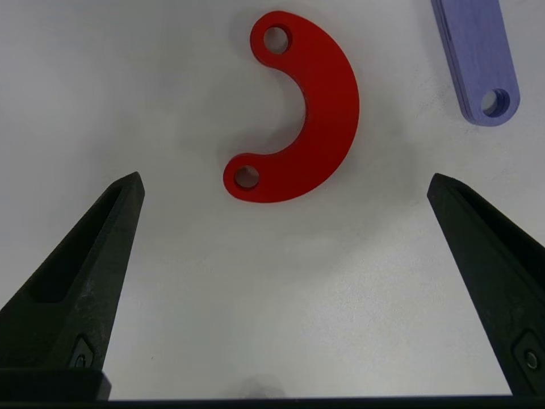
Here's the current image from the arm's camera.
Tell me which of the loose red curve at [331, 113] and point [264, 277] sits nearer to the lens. loose red curve at [331, 113]
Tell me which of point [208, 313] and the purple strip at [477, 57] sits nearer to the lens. purple strip at [477, 57]
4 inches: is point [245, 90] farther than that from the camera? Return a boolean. True
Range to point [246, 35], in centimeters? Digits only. 13.2
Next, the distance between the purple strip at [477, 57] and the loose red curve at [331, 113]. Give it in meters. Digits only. 0.054
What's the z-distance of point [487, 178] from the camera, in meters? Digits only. 0.146
